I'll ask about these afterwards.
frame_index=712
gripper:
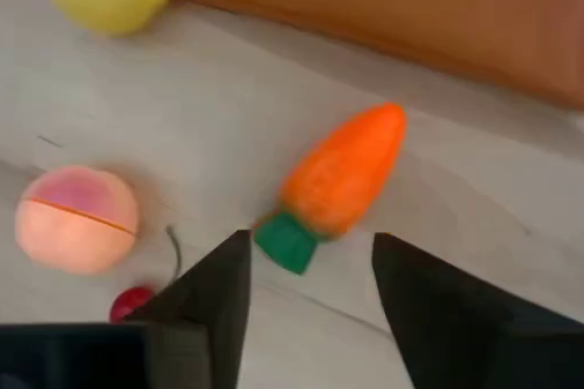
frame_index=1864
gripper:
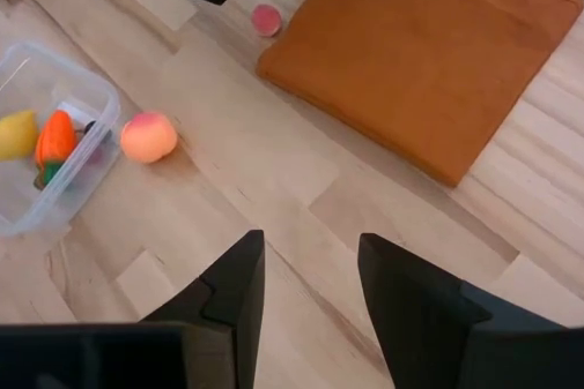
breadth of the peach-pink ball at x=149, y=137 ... 5.3 cm.
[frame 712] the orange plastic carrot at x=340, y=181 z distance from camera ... 17.1 cm.
